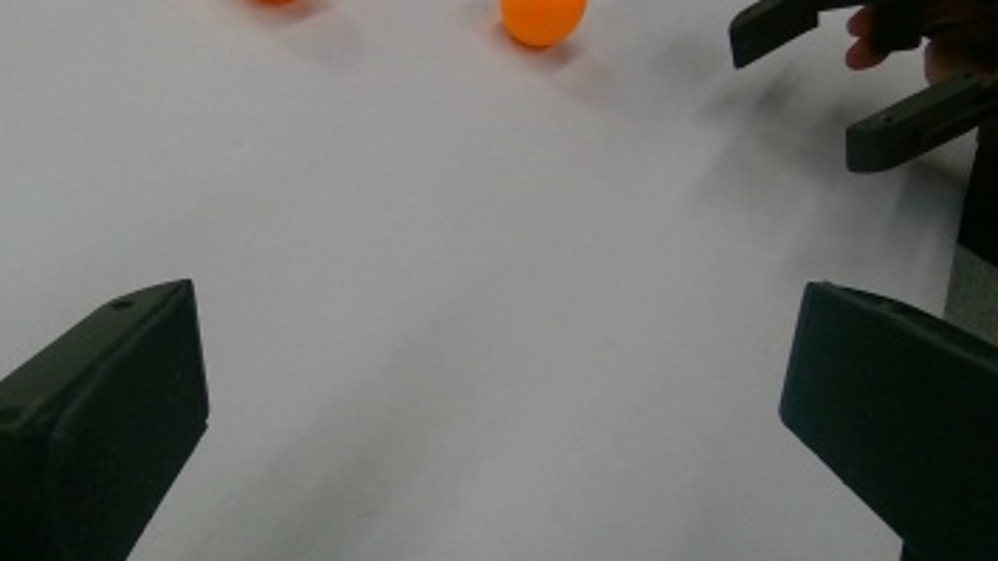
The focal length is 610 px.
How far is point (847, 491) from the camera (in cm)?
19.1
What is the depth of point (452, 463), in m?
0.169
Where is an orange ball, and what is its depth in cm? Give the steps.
Location: (542, 4)
Edge pixels: (503, 2), (584, 2)
Span in pixels = 584 - 503 = 81 px
Actual span ≈ 3.6 cm
Distance from the camera = focal length * actual span / span in pixels = 610 * 3.6 / 81 = 27.1 cm
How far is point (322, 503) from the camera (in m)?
0.156
